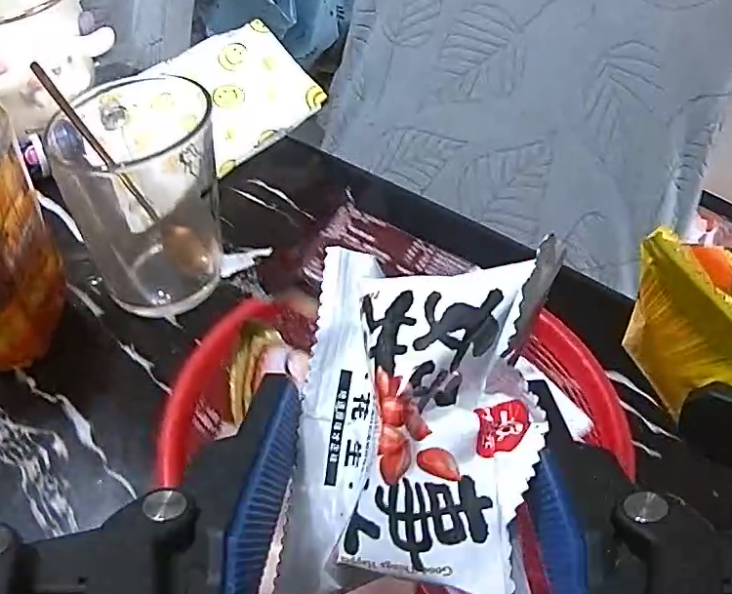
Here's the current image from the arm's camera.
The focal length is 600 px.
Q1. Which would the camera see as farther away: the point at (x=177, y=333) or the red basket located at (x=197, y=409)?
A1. The point at (x=177, y=333).

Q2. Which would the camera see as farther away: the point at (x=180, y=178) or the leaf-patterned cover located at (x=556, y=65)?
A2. The leaf-patterned cover located at (x=556, y=65).

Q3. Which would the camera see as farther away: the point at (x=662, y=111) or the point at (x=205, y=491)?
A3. The point at (x=662, y=111).

